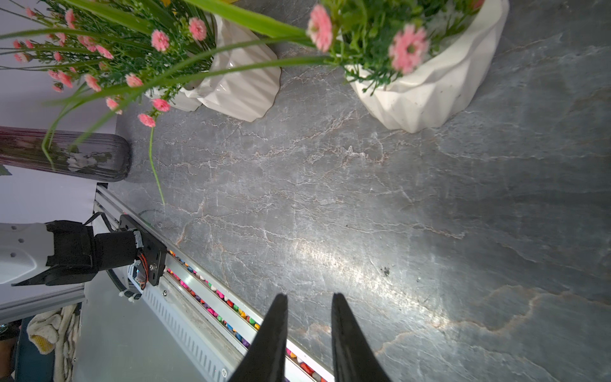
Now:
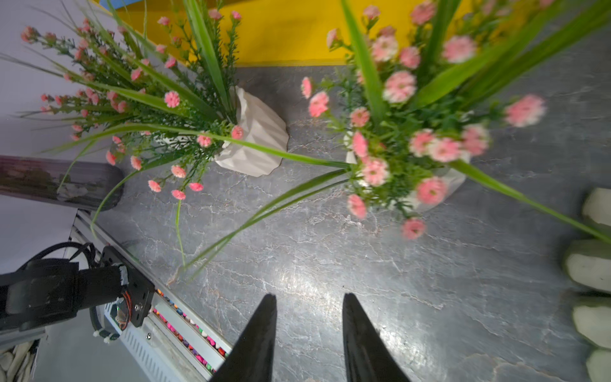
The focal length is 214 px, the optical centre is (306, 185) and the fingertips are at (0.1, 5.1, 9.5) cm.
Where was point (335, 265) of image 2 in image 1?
[337, 204]
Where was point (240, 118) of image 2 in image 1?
[217, 40]
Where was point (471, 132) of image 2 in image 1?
out of view
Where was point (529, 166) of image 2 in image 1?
[589, 39]
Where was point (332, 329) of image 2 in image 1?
[336, 272]
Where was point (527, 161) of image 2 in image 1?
[586, 33]
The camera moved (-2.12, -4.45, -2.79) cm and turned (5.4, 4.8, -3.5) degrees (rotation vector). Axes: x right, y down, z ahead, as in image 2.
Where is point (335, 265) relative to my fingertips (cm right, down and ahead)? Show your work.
Match in image 1: (337, 204)
Lens distortion: small, but non-square pixels can throw off triangulation
Depth by eye ≈ 24.0 cm
Right of the camera ≈ 3.2 cm
Down from the camera ≈ 8.3 cm
From the fingertips = (right, down, depth) - fingertips = (3.2, 8.3, 24.0) - (0.1, 5.1, 9.5) = (3.1, 3.2, 14.5) cm
Between the fingers? no
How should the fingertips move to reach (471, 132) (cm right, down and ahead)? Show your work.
Match in image 1: out of view, so can't triangulate
Depth by eye ≈ 7.8 cm
Right of the camera = (x - centre x) · depth / focal length = (471 - 306) · 7.8 / 214 = 6.0 cm
Down from the camera = (y - centre y) · depth / focal length = (132 - 185) · 7.8 / 214 = -1.9 cm
From the fingertips = (right, down, depth) - fingertips = (6.0, -1.9, 7.8) - (0.1, 5.1, 9.5) = (5.9, -7.0, -1.7) cm
Between the fingers? no
